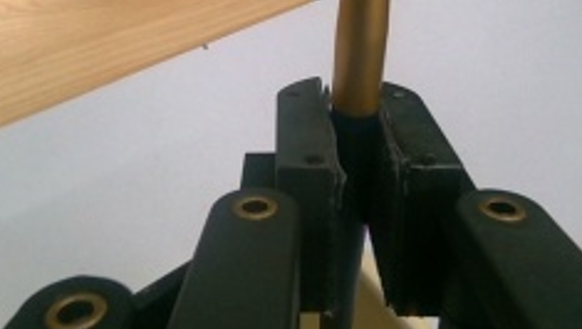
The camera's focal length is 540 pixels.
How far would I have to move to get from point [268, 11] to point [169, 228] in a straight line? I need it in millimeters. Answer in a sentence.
As the crow flies, point [268, 11] to point [169, 228] is 194mm.

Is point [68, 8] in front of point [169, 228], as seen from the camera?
Nope.

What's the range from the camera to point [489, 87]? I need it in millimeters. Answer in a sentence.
The distance between the camera and point [489, 87] comes out to 397mm.

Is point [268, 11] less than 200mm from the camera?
Nope.

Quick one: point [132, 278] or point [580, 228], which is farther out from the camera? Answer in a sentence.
Of the two, point [580, 228] and point [132, 278], the farther is point [580, 228].

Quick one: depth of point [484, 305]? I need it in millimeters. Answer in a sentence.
From the viewpoint of this photo, point [484, 305] is 65mm away.

